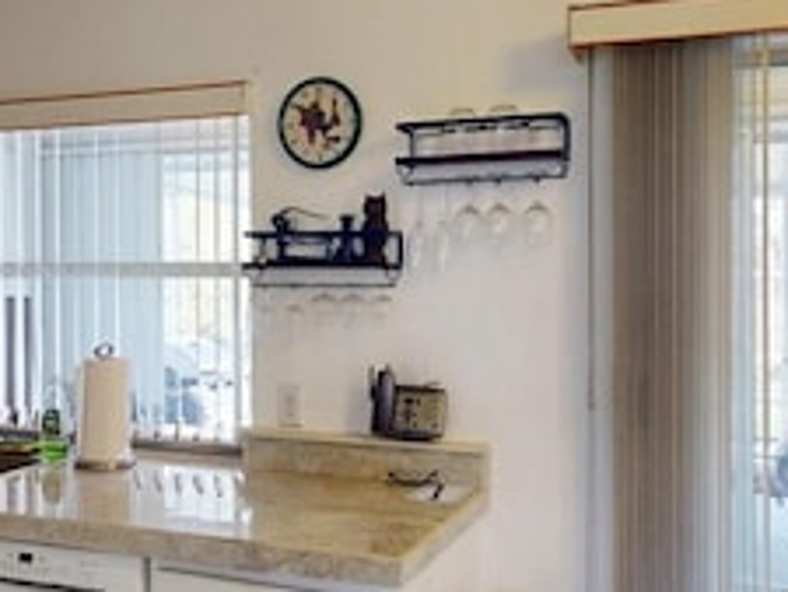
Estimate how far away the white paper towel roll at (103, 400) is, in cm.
271.1
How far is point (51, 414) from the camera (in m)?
2.863
